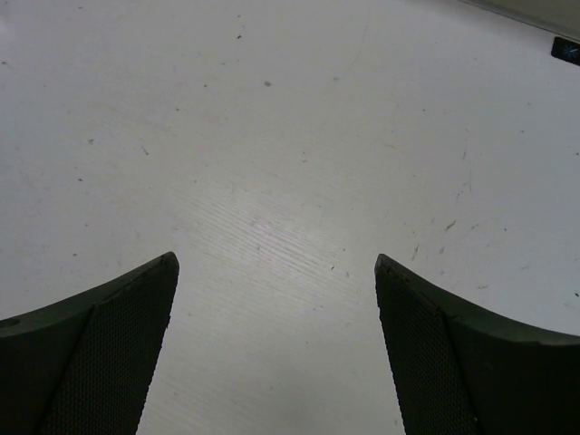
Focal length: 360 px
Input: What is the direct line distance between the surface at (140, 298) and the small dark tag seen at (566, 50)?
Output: 51.6 cm
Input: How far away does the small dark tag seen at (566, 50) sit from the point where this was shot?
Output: 40.2 cm
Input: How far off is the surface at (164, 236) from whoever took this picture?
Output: 31.7 cm
